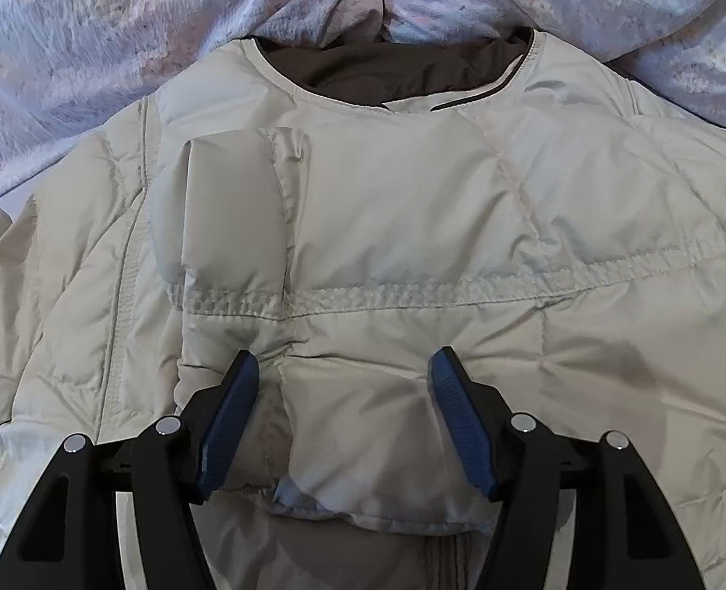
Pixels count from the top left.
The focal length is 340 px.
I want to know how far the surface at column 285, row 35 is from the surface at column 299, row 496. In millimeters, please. 290
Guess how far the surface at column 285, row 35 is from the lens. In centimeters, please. 20.6
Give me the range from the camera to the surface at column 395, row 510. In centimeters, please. 10.0
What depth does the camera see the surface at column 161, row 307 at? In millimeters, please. 134
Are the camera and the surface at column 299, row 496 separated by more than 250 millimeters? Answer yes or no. no
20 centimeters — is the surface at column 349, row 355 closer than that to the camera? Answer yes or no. yes
